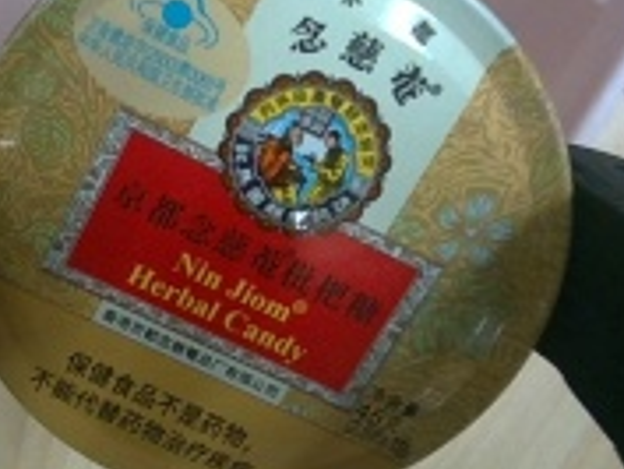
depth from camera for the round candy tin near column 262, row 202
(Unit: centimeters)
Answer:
8cm
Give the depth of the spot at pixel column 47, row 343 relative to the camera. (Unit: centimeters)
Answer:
9cm
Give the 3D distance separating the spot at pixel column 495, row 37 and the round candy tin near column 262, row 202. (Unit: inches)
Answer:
1in
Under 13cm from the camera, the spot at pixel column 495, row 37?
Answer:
yes
